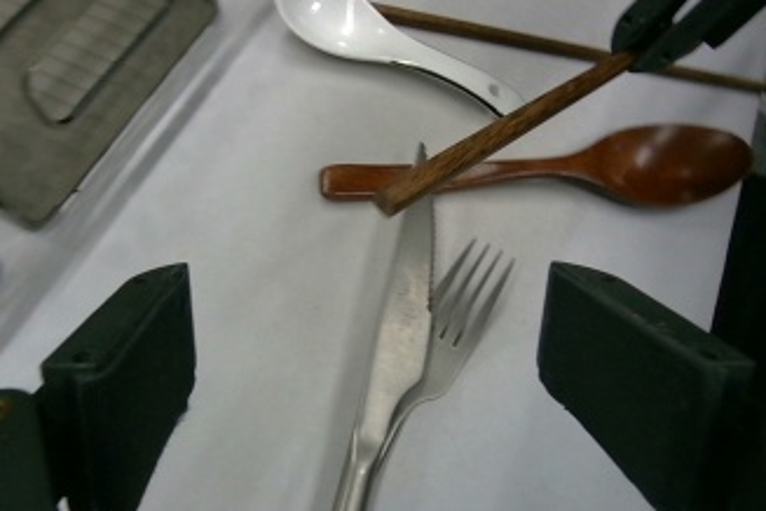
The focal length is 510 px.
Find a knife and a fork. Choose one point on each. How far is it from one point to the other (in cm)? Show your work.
Knife: pixel (406, 326), depth ≈ 18.8 cm
Fork: pixel (460, 317), depth ≈ 20.3 cm
Gap across the image ≈ 2.4 cm
Depth gap = 20.3 - 18.8 = 1.5 cm
Total distance = sqrt(gap across the image^2 + depth gap^2) = sqrt(2.4^2 + 1.5^2) = 2.8 cm
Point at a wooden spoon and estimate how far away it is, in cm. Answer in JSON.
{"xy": [661, 165], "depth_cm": 21.5}
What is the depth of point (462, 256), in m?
0.21
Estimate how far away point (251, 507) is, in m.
0.18
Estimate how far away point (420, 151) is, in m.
0.21
